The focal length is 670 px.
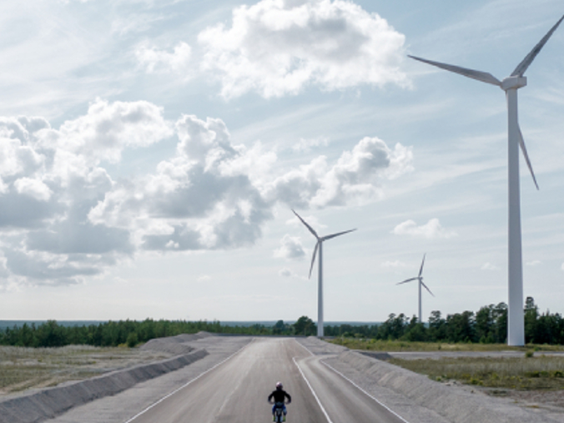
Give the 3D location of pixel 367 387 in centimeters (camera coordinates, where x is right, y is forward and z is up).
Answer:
(560, 4316, -1156)

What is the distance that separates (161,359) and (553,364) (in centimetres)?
3985

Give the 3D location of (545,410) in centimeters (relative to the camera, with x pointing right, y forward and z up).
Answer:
(1349, 3368, -1022)

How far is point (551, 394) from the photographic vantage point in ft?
135

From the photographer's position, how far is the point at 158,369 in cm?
5463

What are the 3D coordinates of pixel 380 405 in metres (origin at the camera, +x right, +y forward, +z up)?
(5.08, 33.80, -9.96)

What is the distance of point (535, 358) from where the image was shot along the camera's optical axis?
71.0 metres

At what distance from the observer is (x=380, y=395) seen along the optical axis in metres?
38.4

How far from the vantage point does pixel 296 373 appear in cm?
5159

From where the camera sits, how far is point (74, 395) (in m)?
35.0

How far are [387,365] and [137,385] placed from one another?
21.0 m

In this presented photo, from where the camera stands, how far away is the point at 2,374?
54.6 meters

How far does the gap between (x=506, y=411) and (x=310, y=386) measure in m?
16.2

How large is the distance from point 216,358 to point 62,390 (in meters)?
39.3

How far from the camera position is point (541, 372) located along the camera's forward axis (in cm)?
5357

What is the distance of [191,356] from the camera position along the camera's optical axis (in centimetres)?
7155

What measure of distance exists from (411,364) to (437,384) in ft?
90.0
